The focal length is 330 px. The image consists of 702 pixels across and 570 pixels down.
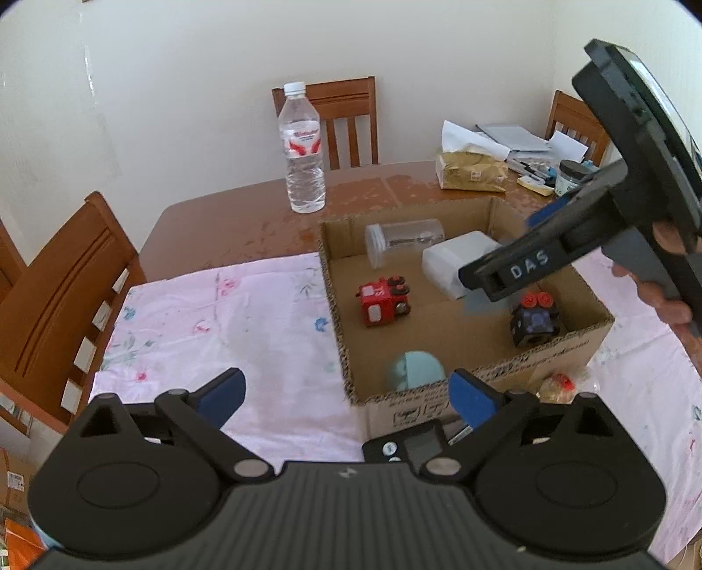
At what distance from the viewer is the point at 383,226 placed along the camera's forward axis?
1.239 ft

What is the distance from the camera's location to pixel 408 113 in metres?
1.19

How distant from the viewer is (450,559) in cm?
3.5

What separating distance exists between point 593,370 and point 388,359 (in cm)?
23.1

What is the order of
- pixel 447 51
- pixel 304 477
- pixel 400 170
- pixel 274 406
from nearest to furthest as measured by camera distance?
pixel 304 477 → pixel 274 406 → pixel 400 170 → pixel 447 51

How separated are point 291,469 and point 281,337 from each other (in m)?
0.29

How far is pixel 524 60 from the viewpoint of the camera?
1038 millimetres

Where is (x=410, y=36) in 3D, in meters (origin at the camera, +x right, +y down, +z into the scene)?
(0.243, -1.009, 0.962)

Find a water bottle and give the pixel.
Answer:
(303, 149)

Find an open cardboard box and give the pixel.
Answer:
[347, 333]

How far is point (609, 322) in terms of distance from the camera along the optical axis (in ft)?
0.73

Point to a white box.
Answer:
[456, 261]

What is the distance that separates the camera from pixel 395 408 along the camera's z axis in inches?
8.45

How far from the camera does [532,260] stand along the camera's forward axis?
0.443 ft

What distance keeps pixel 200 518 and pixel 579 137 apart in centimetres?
162.3

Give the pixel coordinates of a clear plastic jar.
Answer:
(404, 241)

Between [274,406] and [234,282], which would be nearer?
[274,406]

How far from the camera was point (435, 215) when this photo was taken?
404mm

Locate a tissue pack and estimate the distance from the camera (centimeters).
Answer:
(472,169), 53.7 centimeters

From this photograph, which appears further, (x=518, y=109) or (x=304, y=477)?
(x=518, y=109)

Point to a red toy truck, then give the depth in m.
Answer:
(383,301), 0.309 m

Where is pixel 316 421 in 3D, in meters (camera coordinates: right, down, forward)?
(-0.028, 0.112, 0.273)

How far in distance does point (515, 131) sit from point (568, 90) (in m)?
0.39
